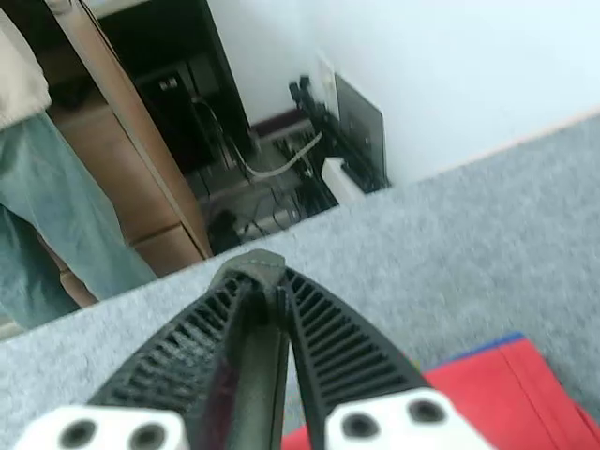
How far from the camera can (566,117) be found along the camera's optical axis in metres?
0.50

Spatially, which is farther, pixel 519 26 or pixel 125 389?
pixel 519 26

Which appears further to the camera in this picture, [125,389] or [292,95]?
[292,95]

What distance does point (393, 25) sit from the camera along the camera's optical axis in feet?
2.58

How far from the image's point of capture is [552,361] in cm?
29.0

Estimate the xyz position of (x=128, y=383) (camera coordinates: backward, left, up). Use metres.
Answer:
(-0.085, 0.033, -0.033)

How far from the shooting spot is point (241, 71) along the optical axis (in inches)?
55.22

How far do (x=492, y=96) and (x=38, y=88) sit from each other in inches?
29.58

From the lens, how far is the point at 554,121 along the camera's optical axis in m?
0.52

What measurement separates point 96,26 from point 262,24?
490 mm

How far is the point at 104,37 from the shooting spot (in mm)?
1077

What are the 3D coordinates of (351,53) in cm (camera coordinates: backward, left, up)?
(-100.8, -13.3, 39.3)

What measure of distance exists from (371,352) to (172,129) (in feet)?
4.64

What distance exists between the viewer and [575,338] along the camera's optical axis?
0.30 meters

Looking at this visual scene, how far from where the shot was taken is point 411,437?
0.07 m

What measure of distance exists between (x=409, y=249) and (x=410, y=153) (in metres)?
0.57

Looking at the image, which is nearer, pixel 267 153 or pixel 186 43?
pixel 186 43
